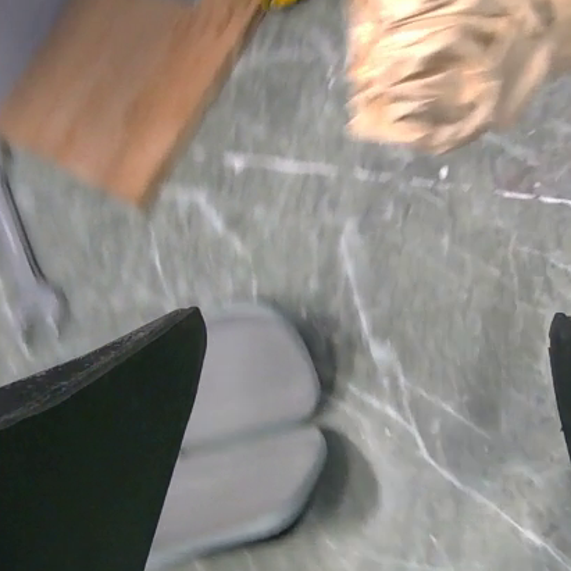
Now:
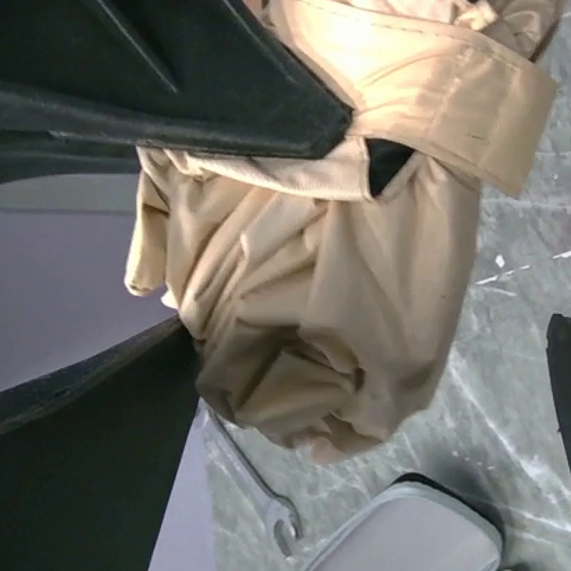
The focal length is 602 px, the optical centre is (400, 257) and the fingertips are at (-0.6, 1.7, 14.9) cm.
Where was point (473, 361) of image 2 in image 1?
[368, 242]
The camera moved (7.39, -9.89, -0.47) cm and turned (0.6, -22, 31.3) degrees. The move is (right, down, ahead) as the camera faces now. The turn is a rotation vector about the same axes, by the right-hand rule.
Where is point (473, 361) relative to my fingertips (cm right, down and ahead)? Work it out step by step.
In image 1: (368, 242)
Lens distortion: small
Corrected for the turn = (368, 242) rotated by (-0.6, 22, -31.3) degrees = (593, 203)
Shift in y = 203 − 361 = -158 px
Pixels from centre = 203 − 257 = -54 px
Depth = (focal length × move down − pixels from centre × move ahead) / shift = (602 × (-9.89) − (-54) × (-0.47)) / (-158) = (-5953.78 − 25.38) / (-158) = -5979.16 / (-158) = 37.8 cm
Right of the camera = (x − centre x) × depth / focal length = (473 − 400) × 37.8 / 602 = 4.6 cm
Down from the camera = (y − centre y) × depth / focal length = (361 − 257) × 37.8 / 602 = 6.5 cm
Offset = (right, down, depth) − fingertips = (4.6, 6.5, 37.8) − (-0.6, 1.7, 14.9) = (5.2, 4.8, 22.9) cm
If I closed now, would that point be between the fingertips? no
